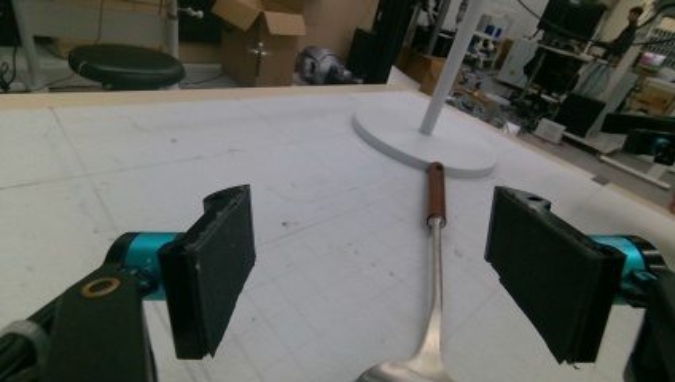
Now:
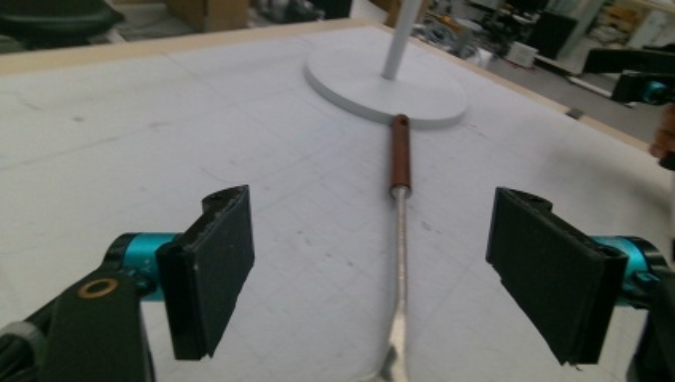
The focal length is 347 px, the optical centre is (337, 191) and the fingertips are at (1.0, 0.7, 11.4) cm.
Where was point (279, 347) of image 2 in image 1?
[332, 328]
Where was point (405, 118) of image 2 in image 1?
[440, 165]
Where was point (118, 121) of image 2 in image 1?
[203, 145]
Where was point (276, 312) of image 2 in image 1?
[330, 301]
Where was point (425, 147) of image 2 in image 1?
[458, 191]
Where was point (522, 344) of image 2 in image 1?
[546, 359]
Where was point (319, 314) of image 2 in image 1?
[365, 307]
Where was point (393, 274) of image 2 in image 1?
[430, 285]
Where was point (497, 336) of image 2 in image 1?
[523, 348]
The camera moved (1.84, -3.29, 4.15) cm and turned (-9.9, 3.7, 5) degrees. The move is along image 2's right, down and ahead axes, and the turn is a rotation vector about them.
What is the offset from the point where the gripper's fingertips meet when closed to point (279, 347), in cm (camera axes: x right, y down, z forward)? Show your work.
Same point in image 1: (332, 328)
Lens distortion: small
Corrected for the turn = (332, 328) rotated by (9.9, -3.7, -5) degrees = (319, 264)
Parallax in y = 264 − 347 = -83 px
Pixels from centre = 264 − 191 = 73 px
Depth = (focal length × move down − pixels from centre × move ahead) / parallax = (347 × (-3.29) − 73 × 4.15) / (-83) = (-1141.63 − 302.95) / (-83) = -1444.58 / (-83) = 17.4 cm
Right of the camera = (x − centre x) × depth / focal length = (279 − 337) × 17.4 / 347 = -2.9 cm
Down from the camera = (y − centre y) × depth / focal length = (347 − 191) × 17.4 / 347 = 7.8 cm
Offset = (right, down, depth) − fingertips = (-2.9, 7.8, 17.4) − (1.0, 0.7, 11.4) = (-3.9, 7.1, 6.0) cm
Between the fingers? no
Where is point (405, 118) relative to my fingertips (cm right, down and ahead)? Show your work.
Same point in image 1: (440, 165)
Lens distortion: small
Corrected for the turn = (440, 165) rotated by (9.9, -3.7, -5) degrees = (413, 96)
Parallax in y = 96 − 118 = -22 px
Pixels from centre = 96 − 191 = -95 px
Depth = (focal length × move down − pixels from centre × move ahead) / parallax = (347 × (-3.29) − (-95) × 4.15) / (-22) = (-1141.63 − (-394.25)) / (-22) = -747.38 / (-22) = 34.0 cm
Right of the camera = (x − centre x) × depth / focal length = (405 − 337) × 34.0 / 347 = 6.7 cm
Down from the camera = (y − centre y) × depth / focal length = (118 − 191) × 34.0 / 347 = -7.2 cm
Offset = (right, down, depth) − fingertips = (6.7, -7.2, 34.0) − (1.0, 0.7, 11.4) = (5.7, -7.9, 22.6) cm
Between the fingers? no
